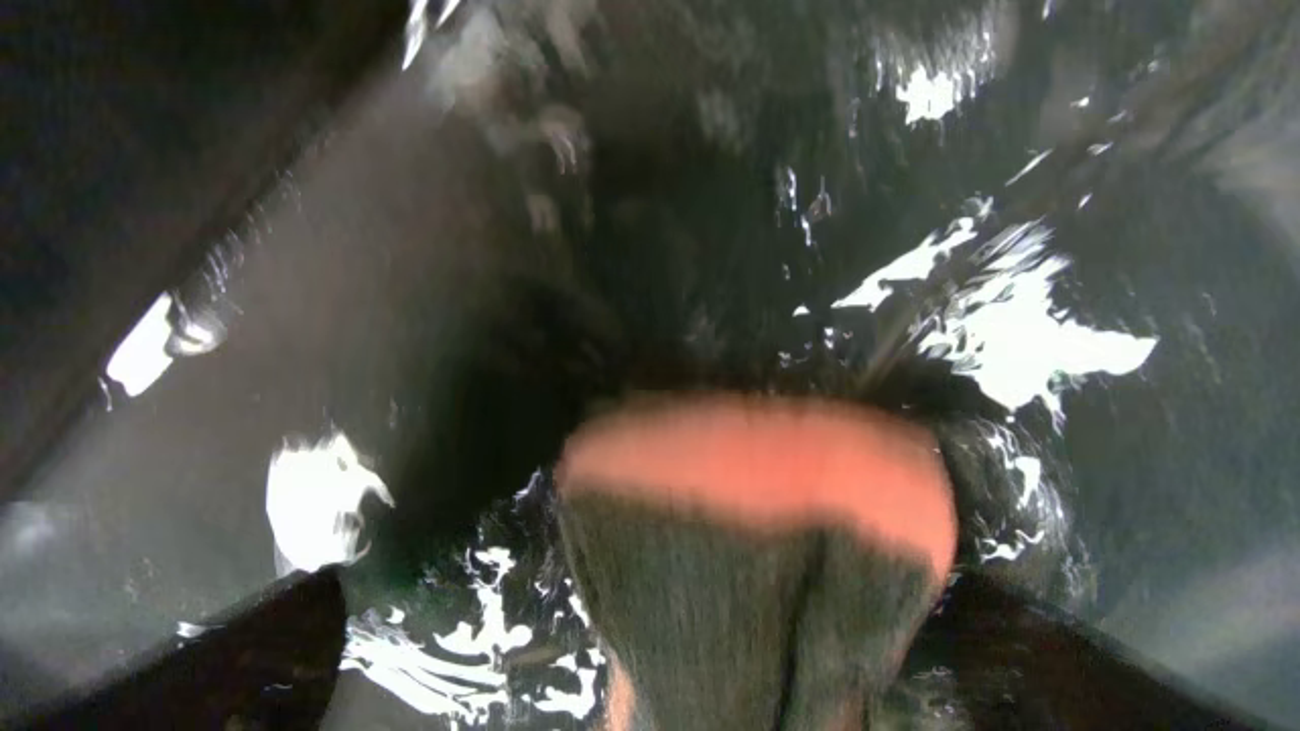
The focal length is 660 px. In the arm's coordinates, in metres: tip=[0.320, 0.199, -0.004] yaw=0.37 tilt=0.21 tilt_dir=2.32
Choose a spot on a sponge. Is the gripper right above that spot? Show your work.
Sponge: at (752, 478)
Going straight down, the gripper lands at: (645, 601)
Offset right in the image ≈ 0.013 m
Offset up in the image ≈ 0.024 m
Image right, in the arm's axes = (cos(yaw), sin(yaw)) = (cos(0.37), sin(0.37)) = (0.932, 0.362)
Image up, in the arm's axes = (-sin(yaw), cos(yaw)) = (-0.362, 0.932)
Move = offset right · image right + offset up · image up = 0.013 · (0.932, 0.362) + 0.024 · (-0.362, 0.932) = (0.003, 0.027) m
Target = tip + move = (0.320, 0.199) + (0.003, 0.027) = (0.323, 0.226) m
Distance to move = √(0.003² + 0.027²) = 0.027 m
Lined up (within 0.02 m)? 0.027 ≥ 0.02, so no
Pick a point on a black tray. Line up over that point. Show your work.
Black tray: at (242, 262)
Going straight down, the gripper lands at: (645, 601)
Offset right in the image ≈ -0.056 m
Offset up in the image ≈ 0.046 m
Image right, in the arm's axes = (cos(yaw), sin(yaw)) = (cos(0.37), sin(0.37)) = (0.932, 0.362)
Image up, in the arm's axes = (-sin(yaw), cos(yaw)) = (-0.362, 0.932)
Move = offset right · image right + offset up · image up = -0.056 · (0.932, 0.362) + 0.046 · (-0.362, 0.932) = (-0.069, 0.023) m
Target = tip + move = (0.320, 0.199) + (-0.069, 0.023) = (0.251, 0.222) m
Distance to move = √((-0.069)² + 0.023²) = 0.073 m
Lined up before the move (within 0.02 m)? 0.073 ≥ 0.02, so no
